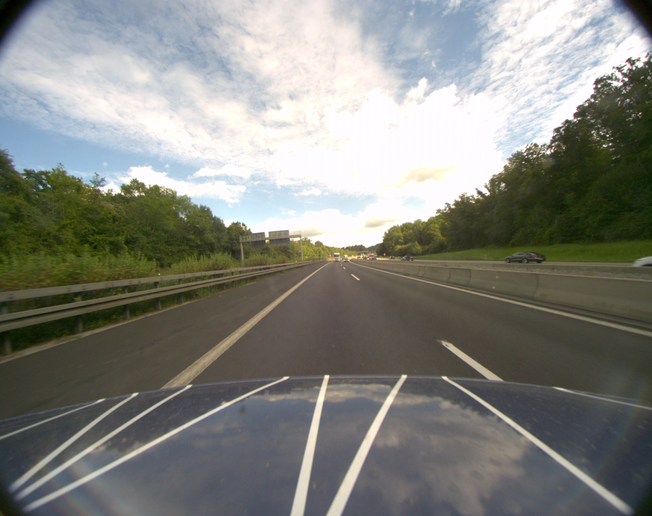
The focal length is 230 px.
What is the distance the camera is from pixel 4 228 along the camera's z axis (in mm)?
19513

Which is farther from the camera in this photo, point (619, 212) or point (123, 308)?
point (619, 212)

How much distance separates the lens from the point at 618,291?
5292 mm

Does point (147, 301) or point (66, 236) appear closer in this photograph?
point (147, 301)

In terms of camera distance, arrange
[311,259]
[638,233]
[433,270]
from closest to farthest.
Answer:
[433,270] → [638,233] → [311,259]

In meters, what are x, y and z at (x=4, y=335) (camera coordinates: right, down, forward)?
(-5.97, 1.40, 4.24)

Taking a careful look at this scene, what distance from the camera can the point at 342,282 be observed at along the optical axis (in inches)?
610

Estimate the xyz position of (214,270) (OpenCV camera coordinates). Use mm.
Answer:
(-6533, 590, 13294)

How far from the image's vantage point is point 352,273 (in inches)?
942

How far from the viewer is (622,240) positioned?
112 ft

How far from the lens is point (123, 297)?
7184 mm

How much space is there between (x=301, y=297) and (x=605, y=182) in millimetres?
53824

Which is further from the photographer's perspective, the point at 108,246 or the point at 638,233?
the point at 638,233

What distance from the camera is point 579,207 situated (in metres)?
40.6

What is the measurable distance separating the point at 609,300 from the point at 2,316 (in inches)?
569

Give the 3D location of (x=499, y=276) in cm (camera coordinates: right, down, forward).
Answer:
(675, 61, 898)

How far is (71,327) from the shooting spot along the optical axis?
5996mm

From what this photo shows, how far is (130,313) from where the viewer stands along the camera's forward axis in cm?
780

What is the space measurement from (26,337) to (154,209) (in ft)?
112

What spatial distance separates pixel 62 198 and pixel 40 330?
30.3m

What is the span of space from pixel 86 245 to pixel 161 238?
10100 mm

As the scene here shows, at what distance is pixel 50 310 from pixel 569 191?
81.4 meters

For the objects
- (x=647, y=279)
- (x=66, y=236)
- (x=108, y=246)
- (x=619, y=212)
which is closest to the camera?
(x=647, y=279)
